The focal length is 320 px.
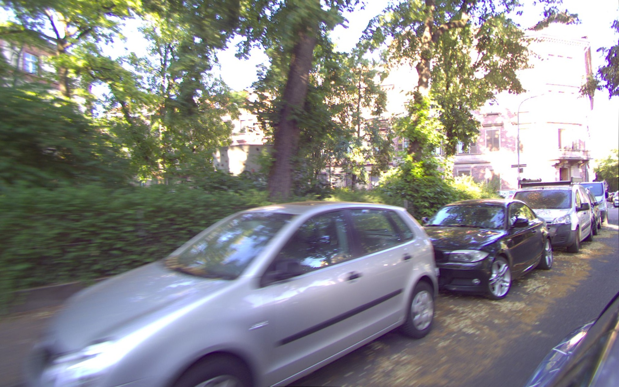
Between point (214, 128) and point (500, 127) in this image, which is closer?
point (214, 128)

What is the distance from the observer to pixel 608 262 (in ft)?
21.7

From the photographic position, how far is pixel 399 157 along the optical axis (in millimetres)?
11487

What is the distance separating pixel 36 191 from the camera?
13.9 feet

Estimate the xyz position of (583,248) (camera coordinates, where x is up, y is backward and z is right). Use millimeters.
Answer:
(-1461, -8350, 7258)

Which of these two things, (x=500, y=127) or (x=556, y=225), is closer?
(x=556, y=225)

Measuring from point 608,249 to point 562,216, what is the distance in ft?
4.55

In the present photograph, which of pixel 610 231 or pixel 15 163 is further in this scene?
pixel 610 231

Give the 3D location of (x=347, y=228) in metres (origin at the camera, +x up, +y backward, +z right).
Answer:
(-0.54, -4.68, 0.62)

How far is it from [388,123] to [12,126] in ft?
70.8

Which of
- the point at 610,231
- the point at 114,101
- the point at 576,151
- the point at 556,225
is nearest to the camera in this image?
the point at 114,101

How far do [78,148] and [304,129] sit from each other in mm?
4645

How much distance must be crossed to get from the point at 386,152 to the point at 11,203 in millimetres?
21168

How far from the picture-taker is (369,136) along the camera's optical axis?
21.2 m

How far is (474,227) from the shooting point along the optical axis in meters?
5.18

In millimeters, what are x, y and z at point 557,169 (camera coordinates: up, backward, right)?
(1946, -32347, 25509)

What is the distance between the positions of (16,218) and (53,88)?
2.38 m

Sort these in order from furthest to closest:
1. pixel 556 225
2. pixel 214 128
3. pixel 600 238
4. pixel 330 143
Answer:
pixel 214 128
pixel 330 143
pixel 600 238
pixel 556 225

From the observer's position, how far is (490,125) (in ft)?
110

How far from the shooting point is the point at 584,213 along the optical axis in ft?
28.3

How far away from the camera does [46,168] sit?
519 centimetres

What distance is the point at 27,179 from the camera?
15.7ft

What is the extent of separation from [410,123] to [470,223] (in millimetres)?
6617
